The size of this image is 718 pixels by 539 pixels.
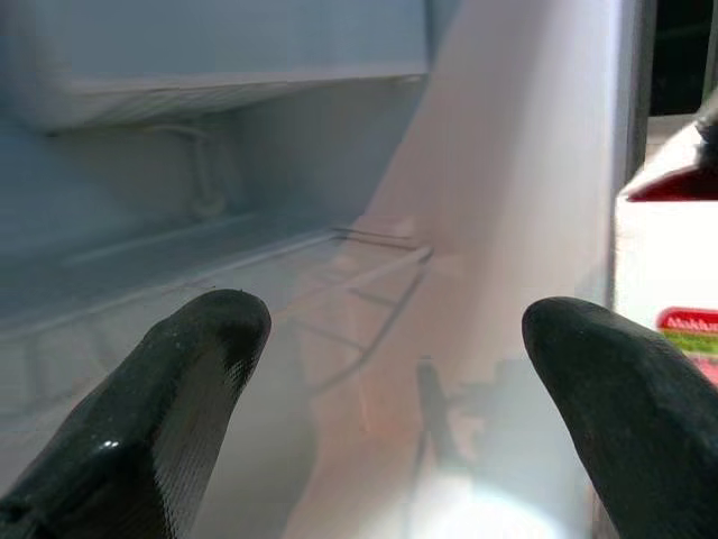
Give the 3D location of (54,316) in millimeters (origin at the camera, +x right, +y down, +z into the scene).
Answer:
(-159, 24, 233)

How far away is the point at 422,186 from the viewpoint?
0.905 feet

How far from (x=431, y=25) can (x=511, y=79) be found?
50mm

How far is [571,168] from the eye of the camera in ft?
0.687

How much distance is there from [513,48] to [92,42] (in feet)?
0.569

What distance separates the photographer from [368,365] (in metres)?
0.369

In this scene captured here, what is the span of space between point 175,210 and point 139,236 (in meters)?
0.035

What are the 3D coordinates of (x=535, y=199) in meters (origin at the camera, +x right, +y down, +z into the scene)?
(0.087, -0.035, 0.227)

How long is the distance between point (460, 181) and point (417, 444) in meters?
0.218

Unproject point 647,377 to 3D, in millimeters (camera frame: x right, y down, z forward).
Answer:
(41, 16, 65)

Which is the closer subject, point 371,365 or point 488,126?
point 488,126

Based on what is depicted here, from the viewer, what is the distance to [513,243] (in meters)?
0.244

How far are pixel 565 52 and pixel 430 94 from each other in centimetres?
7.3

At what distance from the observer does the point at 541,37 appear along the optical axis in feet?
0.661

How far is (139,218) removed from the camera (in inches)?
14.11

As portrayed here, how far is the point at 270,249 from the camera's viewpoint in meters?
0.313

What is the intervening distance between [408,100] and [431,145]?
0.028 metres

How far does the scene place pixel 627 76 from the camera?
0.605ft

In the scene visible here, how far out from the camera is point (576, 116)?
0.660ft

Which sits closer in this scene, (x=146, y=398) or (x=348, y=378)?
(x=146, y=398)

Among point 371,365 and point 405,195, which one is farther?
point 371,365

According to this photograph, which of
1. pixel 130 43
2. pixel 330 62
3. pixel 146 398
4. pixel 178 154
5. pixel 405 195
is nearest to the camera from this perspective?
pixel 146 398

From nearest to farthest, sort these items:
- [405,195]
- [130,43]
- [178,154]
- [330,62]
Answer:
[130,43], [330,62], [405,195], [178,154]
